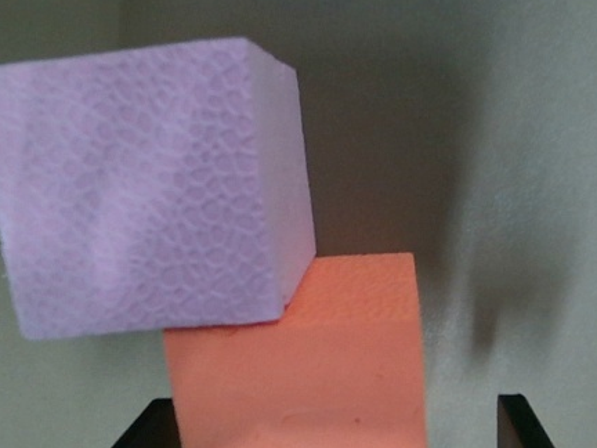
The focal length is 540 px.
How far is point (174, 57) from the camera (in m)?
0.100
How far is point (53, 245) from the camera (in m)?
0.105
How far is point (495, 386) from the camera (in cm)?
17.7
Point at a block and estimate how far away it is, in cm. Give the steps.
Position in the image: (147, 181)
Edge pixels: (125, 49), (159, 327)
Apparent span = √((159 - 125)² + (327 - 49)²) = 280 px
Actual span ≈ 5.5 cm
Distance from the camera = focal length · actual span / apparent span = 540 · 5.5 / 280 = 10.6 cm
